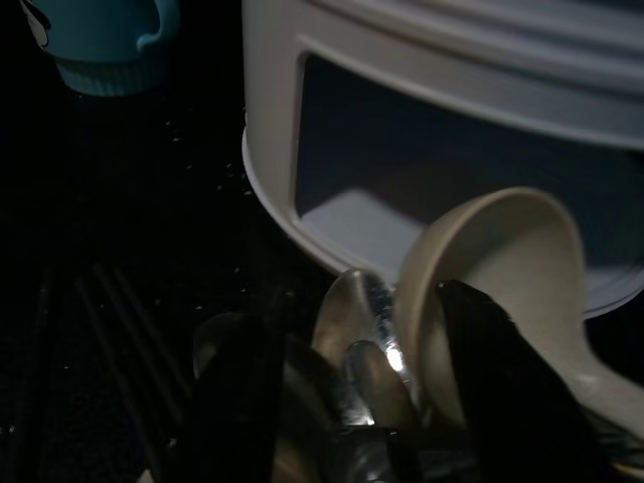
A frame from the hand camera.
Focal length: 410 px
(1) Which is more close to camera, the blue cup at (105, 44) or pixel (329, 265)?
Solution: pixel (329, 265)
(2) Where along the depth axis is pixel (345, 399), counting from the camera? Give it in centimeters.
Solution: 11.3
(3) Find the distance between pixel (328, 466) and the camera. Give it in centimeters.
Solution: 10.4
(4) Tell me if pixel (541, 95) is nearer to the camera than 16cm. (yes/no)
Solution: yes
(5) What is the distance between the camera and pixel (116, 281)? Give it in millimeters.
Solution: 180
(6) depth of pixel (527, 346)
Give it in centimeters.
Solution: 8.0
